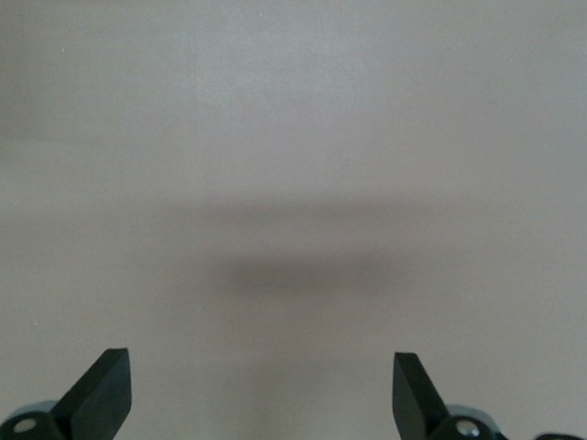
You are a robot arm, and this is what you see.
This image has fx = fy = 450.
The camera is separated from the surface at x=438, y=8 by 529 mm.
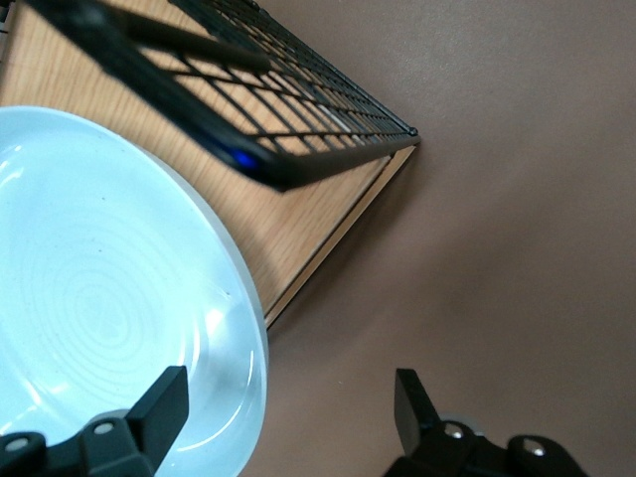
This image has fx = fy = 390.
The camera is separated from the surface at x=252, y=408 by 159 mm.
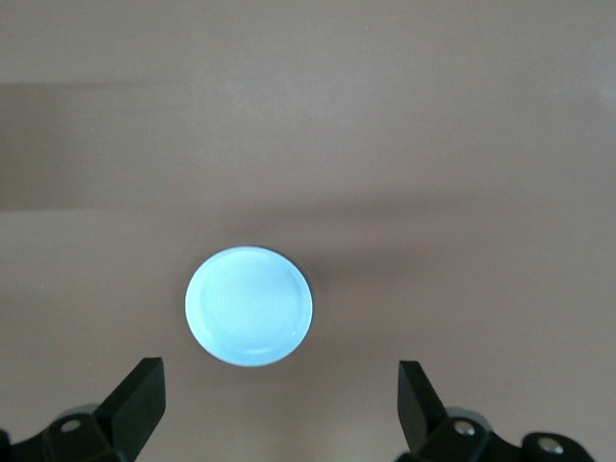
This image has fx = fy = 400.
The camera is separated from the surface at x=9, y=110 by 548 mm.
